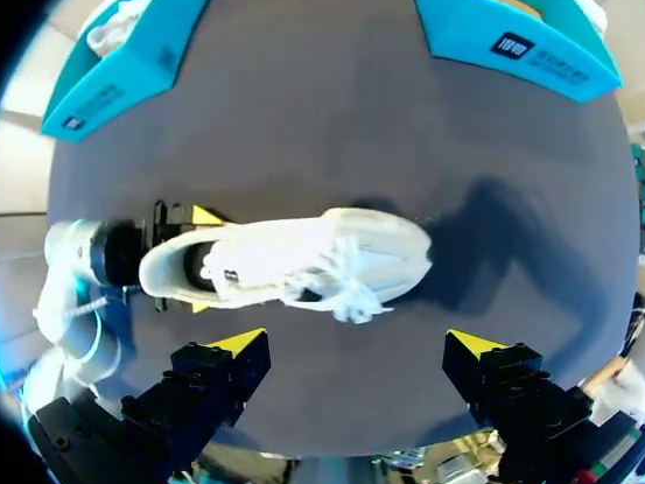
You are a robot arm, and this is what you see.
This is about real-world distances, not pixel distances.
Next, the distance between point x=448, y=76 and point x=369, y=72. Answer: It comes to 0.115m.
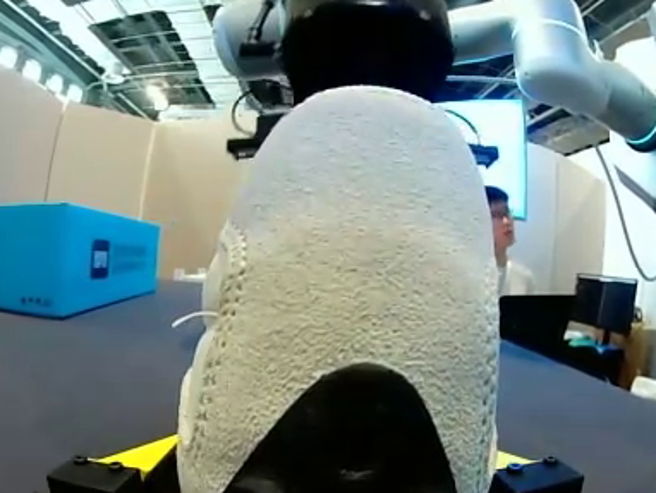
Next, the distance between point x=577, y=346 and point x=605, y=231. Answer: It comes to 1.234m.
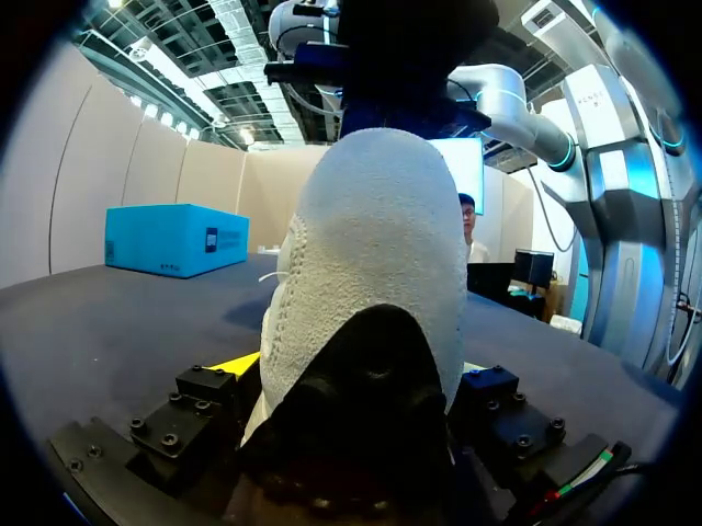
Next, the distance between point x=443, y=262 and point x=365, y=273. Answer: It comes to 0.024m.
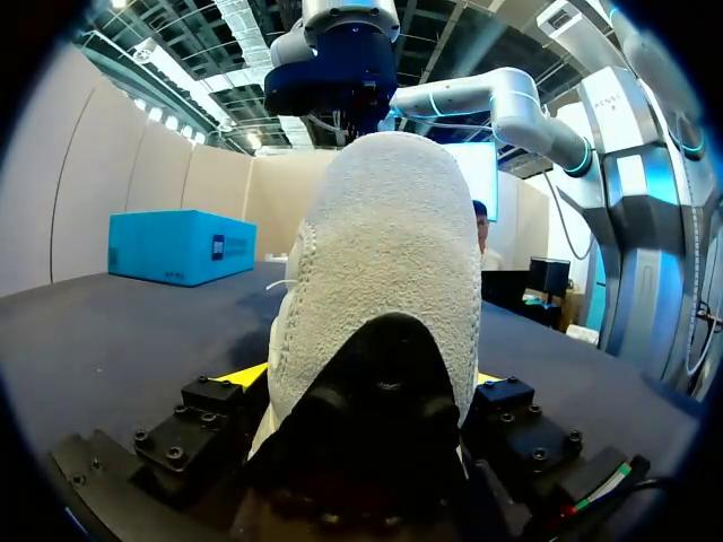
Next, the distance between point x=229, y=209 and point x=339, y=169. Answer: It comes to 2.670m.
